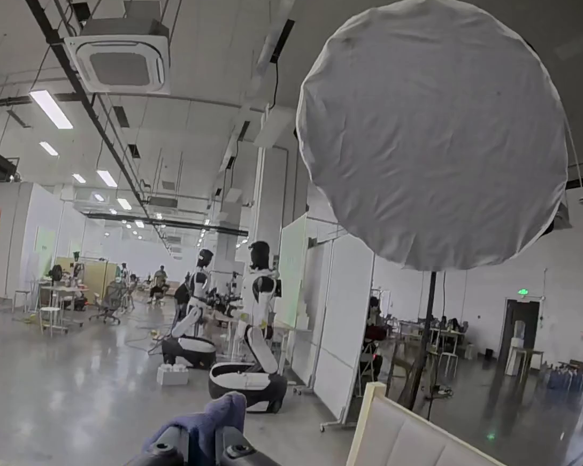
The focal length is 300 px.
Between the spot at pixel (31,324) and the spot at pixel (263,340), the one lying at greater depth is the spot at pixel (31,324).
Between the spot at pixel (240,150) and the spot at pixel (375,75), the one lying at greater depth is the spot at pixel (240,150).
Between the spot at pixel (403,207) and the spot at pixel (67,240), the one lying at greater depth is the spot at pixel (67,240).
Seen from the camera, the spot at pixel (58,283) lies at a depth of 4.7 m.
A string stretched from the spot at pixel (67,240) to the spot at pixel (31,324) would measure 2.8 m.
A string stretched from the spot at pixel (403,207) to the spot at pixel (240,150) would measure 6.5 m.
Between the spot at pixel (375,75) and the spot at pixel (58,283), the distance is 6.3 m.
